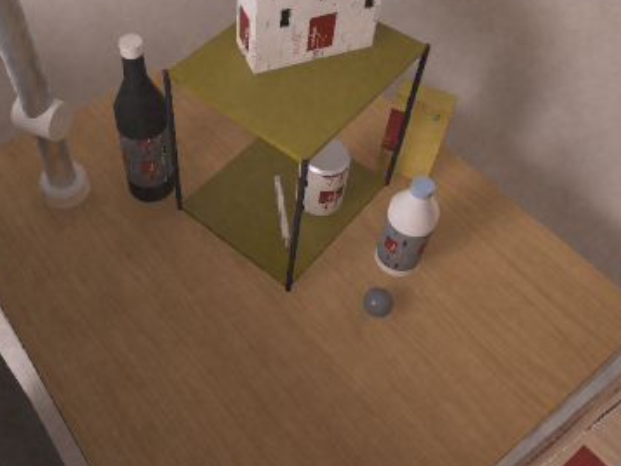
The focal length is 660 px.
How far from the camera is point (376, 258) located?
102.4 cm

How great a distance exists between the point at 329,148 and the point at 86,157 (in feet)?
1.38

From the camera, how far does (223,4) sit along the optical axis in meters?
1.41

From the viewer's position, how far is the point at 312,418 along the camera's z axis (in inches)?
34.87

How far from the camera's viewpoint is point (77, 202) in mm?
1022

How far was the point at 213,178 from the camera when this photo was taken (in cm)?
107.5

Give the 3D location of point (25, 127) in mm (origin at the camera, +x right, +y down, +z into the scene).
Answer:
(-400, -147, 882)

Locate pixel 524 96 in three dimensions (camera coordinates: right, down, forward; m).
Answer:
(0.394, -0.257, 1.269)

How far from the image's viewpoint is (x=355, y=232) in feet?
3.46

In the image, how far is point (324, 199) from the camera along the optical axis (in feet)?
3.32

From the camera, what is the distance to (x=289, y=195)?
1070 millimetres

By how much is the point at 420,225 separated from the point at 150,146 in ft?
1.29

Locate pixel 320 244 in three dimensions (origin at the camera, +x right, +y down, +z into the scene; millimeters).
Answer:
(14, 15, 1024)

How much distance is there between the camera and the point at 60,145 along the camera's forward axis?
93.0cm
